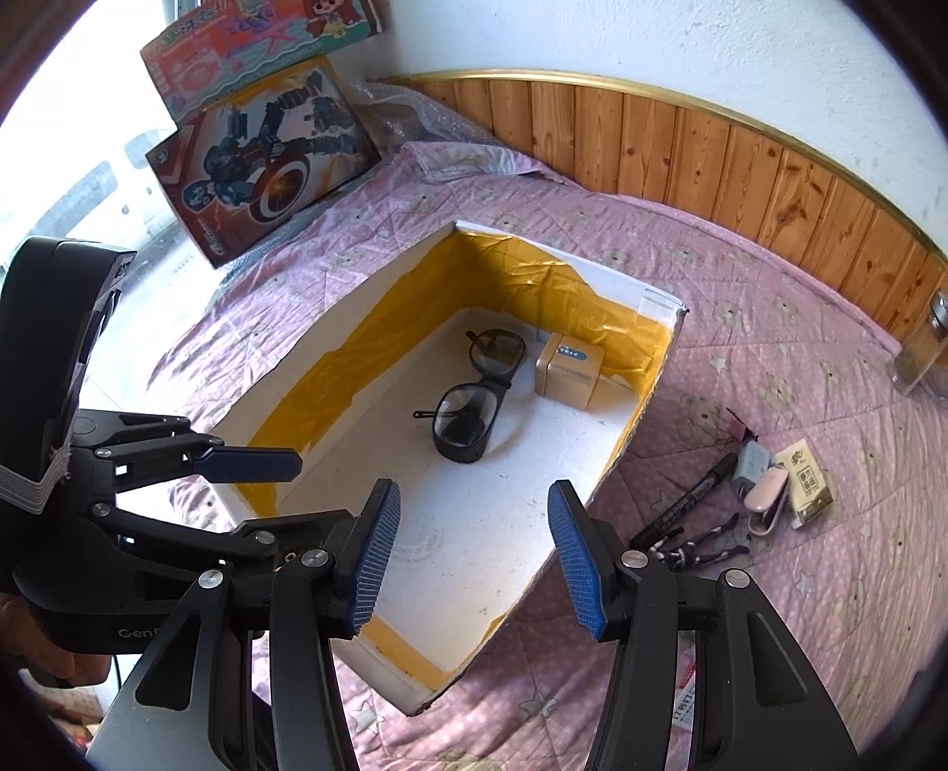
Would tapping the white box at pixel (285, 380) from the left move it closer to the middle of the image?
yes
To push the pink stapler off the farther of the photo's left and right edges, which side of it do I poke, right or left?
right
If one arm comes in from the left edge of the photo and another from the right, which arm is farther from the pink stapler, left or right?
left
